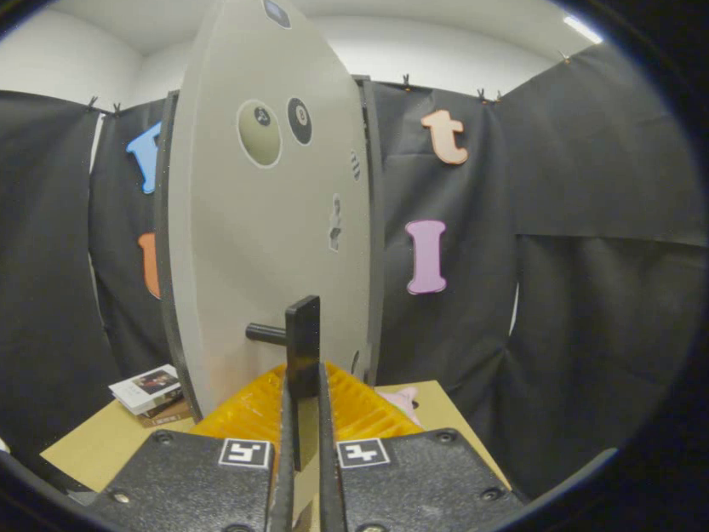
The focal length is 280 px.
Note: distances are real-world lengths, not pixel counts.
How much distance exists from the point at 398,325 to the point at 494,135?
95.0cm

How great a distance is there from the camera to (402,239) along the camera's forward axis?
942 millimetres

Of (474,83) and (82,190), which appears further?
(474,83)

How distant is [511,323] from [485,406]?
47.4 cm

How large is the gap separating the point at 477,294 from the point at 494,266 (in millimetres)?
132

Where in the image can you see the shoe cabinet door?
(266, 229)

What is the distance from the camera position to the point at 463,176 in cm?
93.3

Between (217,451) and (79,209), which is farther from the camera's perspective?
(79,209)

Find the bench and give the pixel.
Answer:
(105,446)

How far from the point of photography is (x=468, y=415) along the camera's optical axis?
1.07 metres

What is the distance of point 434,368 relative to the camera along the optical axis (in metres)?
1.02

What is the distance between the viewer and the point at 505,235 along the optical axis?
3.155 feet

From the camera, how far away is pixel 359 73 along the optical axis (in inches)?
34.38

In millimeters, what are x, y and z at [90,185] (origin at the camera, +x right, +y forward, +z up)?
(-1105, 743, 412)

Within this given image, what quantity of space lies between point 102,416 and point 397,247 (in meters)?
1.20

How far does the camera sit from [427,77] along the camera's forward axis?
89.1 centimetres

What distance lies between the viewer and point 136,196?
0.80m

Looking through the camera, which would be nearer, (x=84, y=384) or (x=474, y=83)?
(x=84, y=384)

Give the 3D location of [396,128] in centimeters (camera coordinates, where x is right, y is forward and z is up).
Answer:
(17.6, 90.5, 56.9)
